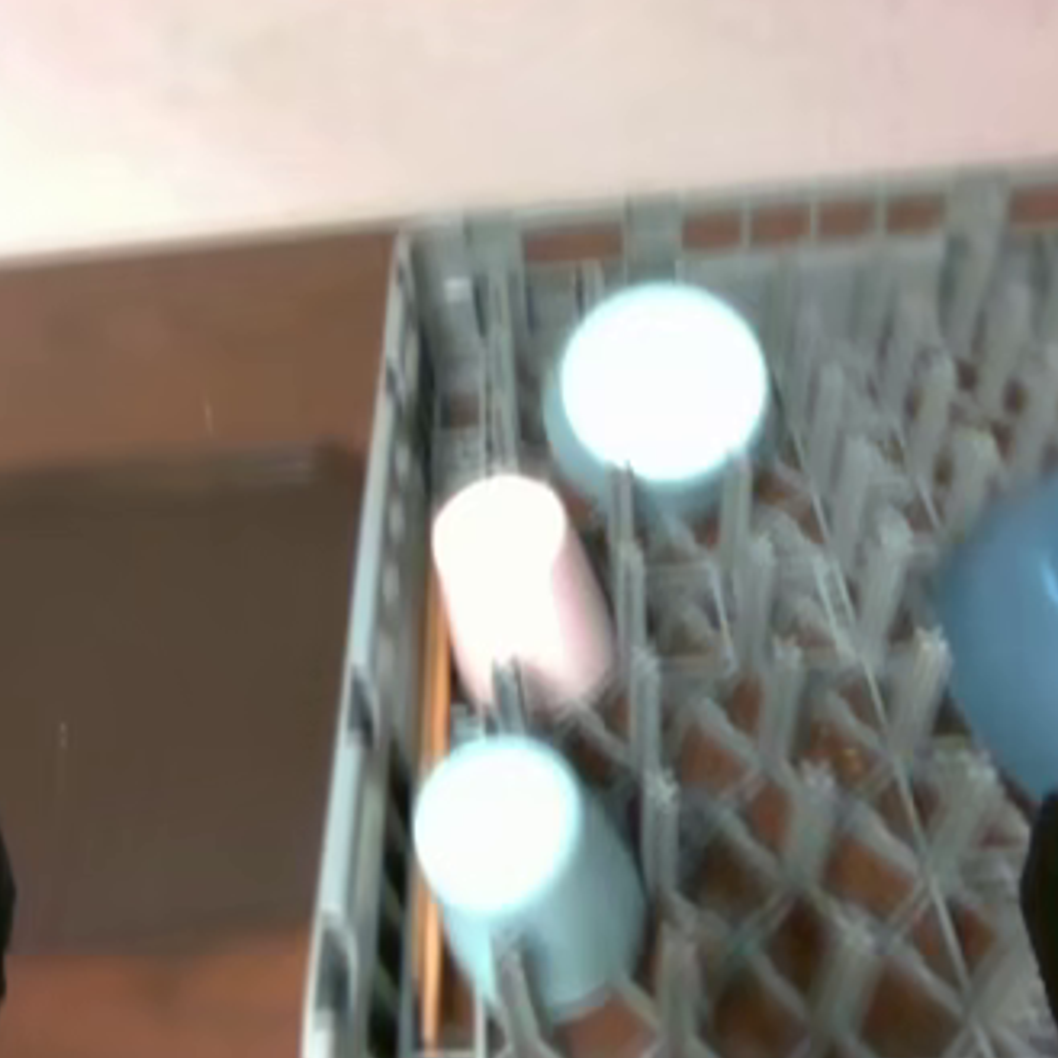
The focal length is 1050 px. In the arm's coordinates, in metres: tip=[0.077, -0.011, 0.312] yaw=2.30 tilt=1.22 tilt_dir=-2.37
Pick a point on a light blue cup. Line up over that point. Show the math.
Light blue cup: at (525, 863)
Spot straight below the gripper: below the picture
Error right in the picture: about -0.017 m
Error up in the picture: about 0.105 m
Picture right, in the arm's axes = (cos(yaw), sin(yaw)) = (cos(2.30), sin(2.30)) = (-0.666, 0.746)
Picture up, in the arm's axes = (-sin(yaw), cos(yaw)) = (-0.746, -0.666)
Move = error right * picture right + error up * picture up = -0.017 * (-0.666, 0.746) + 0.105 * (-0.746, -0.666) = (-0.067, -0.083) m
Goal = tip + move = (0.077, -0.011) + (-0.067, -0.083) = (0.010, -0.094) m
Distance to move = sqrt((-0.067)^2 + (-0.083)^2) = 0.107 m
Lined up before the move (within 0.02 m)? 0.107 >= 0.02, so no
